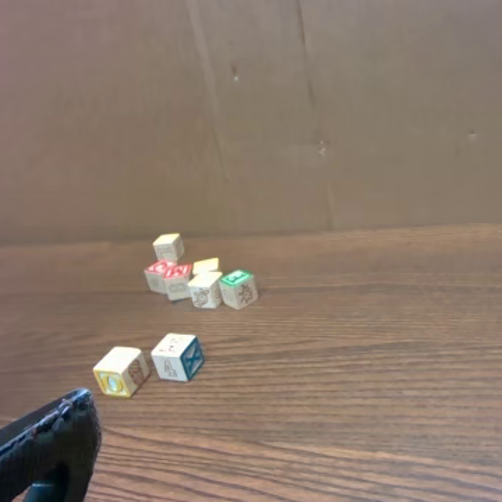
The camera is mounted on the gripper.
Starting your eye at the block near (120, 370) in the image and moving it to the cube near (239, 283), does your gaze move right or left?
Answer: right
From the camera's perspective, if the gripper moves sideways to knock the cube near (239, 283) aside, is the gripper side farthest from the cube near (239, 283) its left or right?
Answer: right
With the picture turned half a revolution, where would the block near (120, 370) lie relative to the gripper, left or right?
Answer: right
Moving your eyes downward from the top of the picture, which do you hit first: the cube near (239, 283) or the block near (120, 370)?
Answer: the cube
